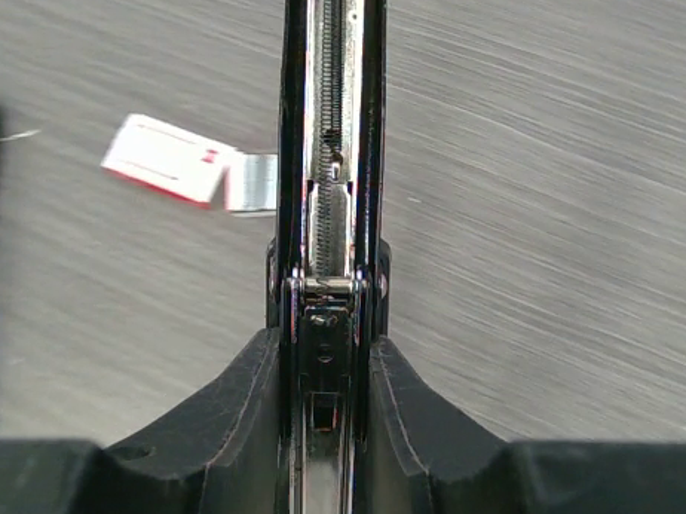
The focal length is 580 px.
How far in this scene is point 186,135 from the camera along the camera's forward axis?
350 mm

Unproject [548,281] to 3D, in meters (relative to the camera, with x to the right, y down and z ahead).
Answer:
(0.114, 0.014, 0.323)

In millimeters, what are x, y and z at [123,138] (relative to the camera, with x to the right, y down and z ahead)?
(-132, -71, 351)

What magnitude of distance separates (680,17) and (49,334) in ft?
1.412

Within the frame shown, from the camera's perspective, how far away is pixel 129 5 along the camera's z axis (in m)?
0.397

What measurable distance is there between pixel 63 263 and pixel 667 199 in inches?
13.93

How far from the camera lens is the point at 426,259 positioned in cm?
33.1

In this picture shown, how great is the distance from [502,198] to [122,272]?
8.88 inches

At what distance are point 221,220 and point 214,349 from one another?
77mm

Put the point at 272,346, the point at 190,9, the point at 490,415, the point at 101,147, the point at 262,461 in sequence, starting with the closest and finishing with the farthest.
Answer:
1. the point at 262,461
2. the point at 272,346
3. the point at 490,415
4. the point at 101,147
5. the point at 190,9

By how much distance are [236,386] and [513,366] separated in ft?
0.776

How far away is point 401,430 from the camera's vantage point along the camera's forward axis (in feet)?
0.278

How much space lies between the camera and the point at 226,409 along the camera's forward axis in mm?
92

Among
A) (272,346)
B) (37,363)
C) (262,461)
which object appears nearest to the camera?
(262,461)

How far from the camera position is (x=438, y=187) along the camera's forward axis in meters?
0.344

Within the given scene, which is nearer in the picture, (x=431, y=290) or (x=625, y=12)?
(x=431, y=290)

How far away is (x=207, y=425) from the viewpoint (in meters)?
0.085

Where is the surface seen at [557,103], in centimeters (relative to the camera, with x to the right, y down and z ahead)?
(13.0, -9.3, 35.7)

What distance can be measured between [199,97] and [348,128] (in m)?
0.272

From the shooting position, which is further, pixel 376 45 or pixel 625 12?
pixel 625 12

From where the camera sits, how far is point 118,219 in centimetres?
34.9

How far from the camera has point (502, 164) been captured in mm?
346
